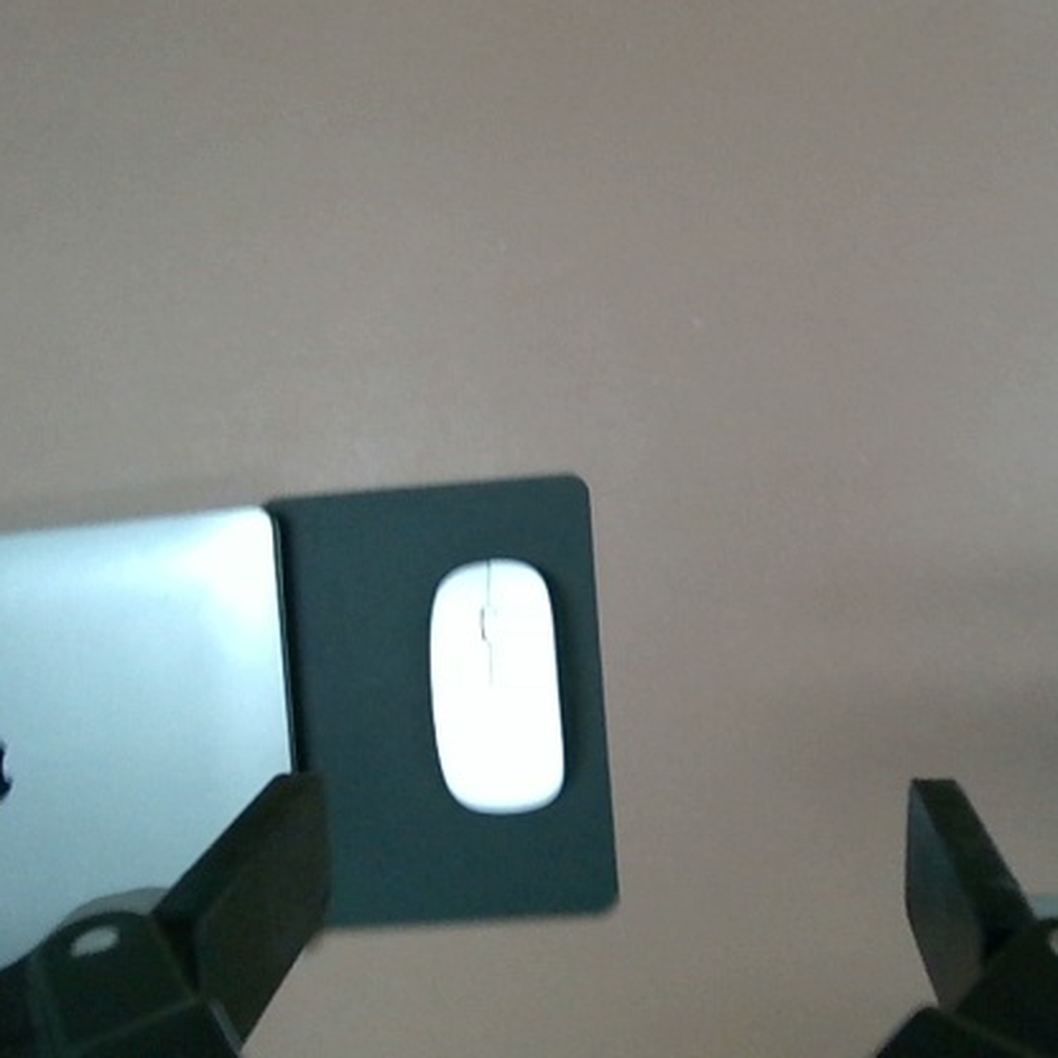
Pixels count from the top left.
I'm about to grab the white mouse. How wide is it? A rough figure will do. Answer in a sentence. It's about 6 cm across.
how long is the white mouse
A rough figure will do. Tell me briefly. Around 12 cm long.
Looking at this photo, what's the depth of the white mouse? A rough figure will do. Answer in a sentence. It's 46 cm away.
